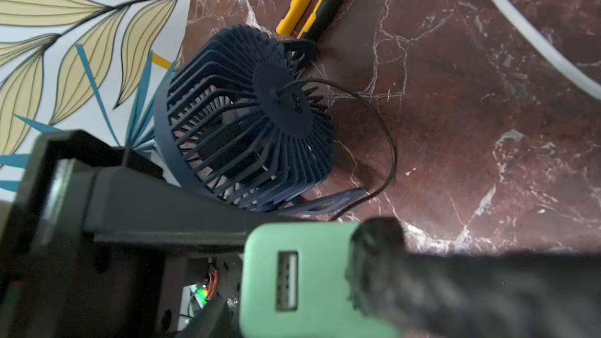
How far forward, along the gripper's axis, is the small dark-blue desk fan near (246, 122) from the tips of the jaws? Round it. 13 centimetres
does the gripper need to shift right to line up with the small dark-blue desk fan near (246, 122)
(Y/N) N
